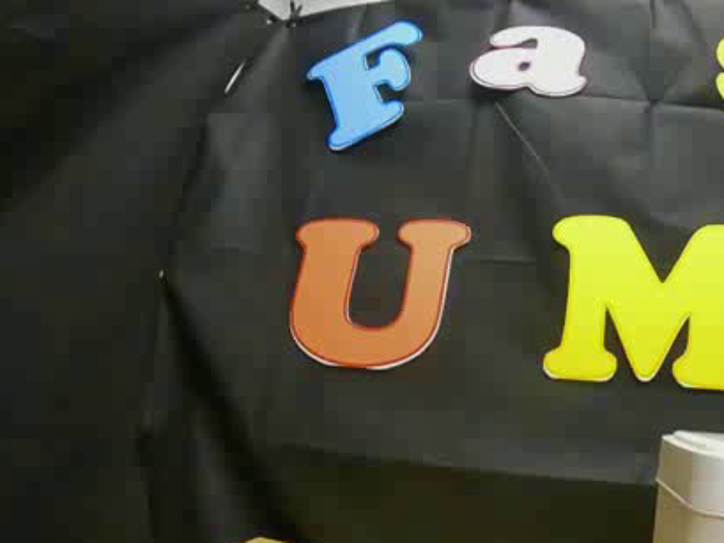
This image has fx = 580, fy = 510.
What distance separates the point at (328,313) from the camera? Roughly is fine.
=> around 91 cm
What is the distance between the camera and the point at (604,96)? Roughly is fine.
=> around 92 cm
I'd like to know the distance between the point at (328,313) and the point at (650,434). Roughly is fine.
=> around 54 cm
